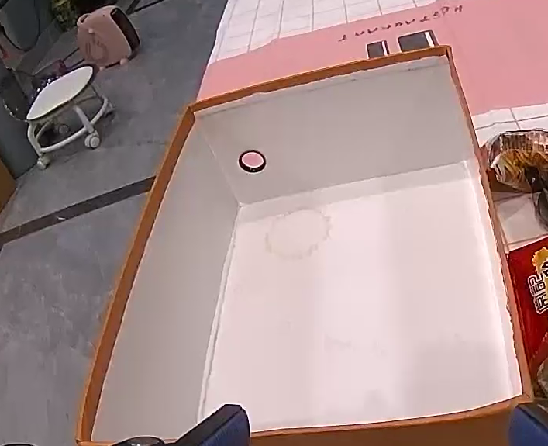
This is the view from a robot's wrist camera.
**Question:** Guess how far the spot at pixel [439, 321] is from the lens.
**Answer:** 36.3 centimeters.

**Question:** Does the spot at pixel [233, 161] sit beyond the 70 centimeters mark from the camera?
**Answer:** No.

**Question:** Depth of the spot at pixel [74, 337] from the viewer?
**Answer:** 110.3 centimeters.

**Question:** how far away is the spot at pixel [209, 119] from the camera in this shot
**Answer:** 46.1 centimeters.

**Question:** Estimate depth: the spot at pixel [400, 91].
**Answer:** 42.3 centimeters.

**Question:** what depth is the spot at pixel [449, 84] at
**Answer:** 41.1 centimeters.

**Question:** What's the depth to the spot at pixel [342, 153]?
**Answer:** 47.1 centimeters.

